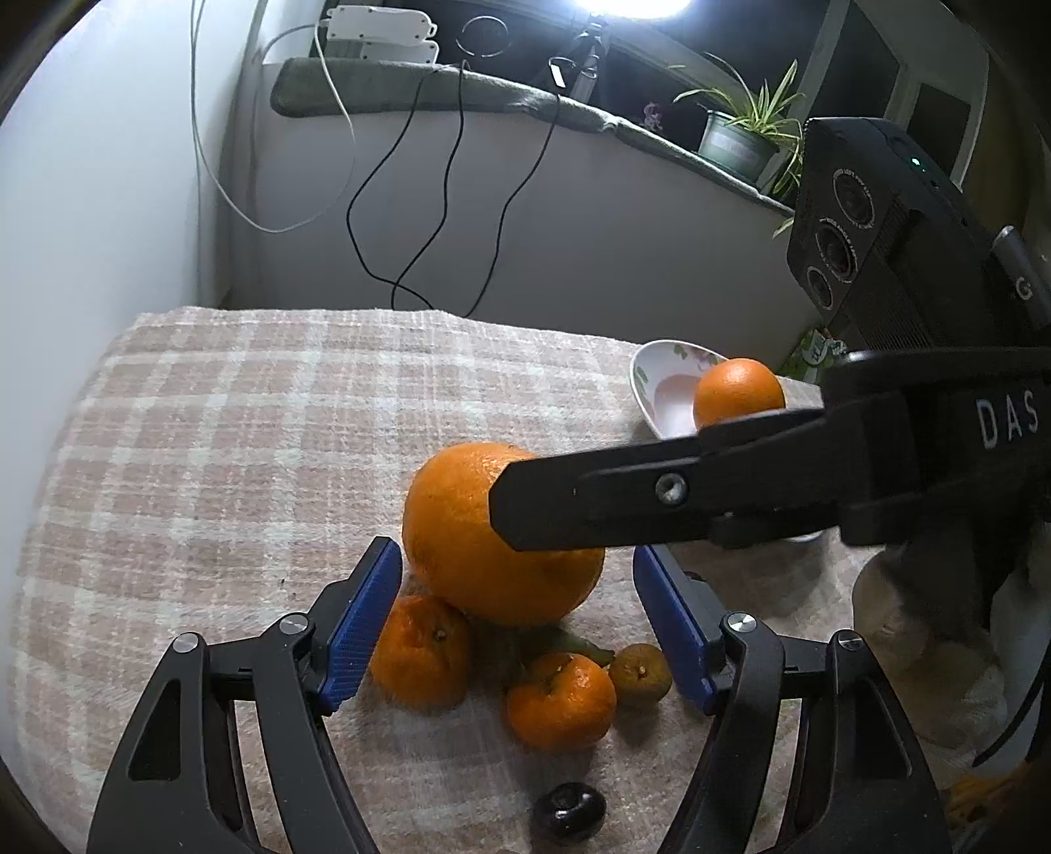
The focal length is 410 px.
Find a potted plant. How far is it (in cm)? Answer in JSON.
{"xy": [742, 137], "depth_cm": 47.8}
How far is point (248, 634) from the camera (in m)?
0.110
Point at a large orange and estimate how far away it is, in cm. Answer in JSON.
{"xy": [454, 550], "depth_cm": 11.0}
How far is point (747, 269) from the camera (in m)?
0.637
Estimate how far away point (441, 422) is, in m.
0.211
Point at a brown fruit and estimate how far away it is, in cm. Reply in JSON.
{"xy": [640, 671], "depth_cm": 12.5}
